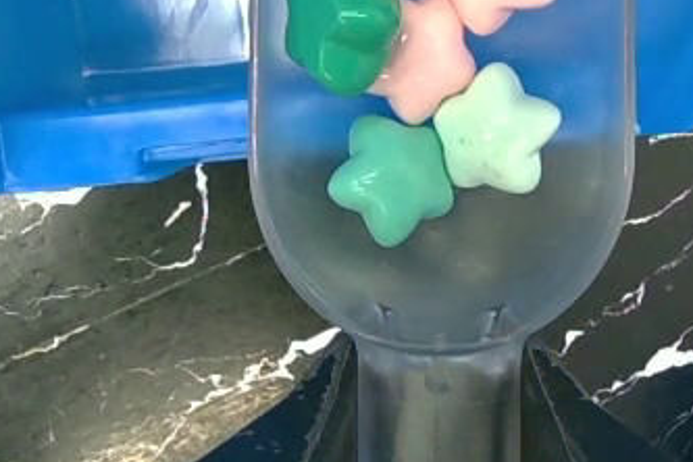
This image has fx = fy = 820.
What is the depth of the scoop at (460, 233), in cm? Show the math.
Physical span ≈ 5.2 cm
Opposite edges: (265, 233), (617, 233)
Span in the image = 617 - 265 = 352 px
Depth = focal length × physical span / span in the image = 820 × 5.2 / 352 = 12.1 cm
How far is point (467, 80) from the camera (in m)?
0.118
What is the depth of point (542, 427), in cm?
10.0
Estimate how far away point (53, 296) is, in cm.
26.0
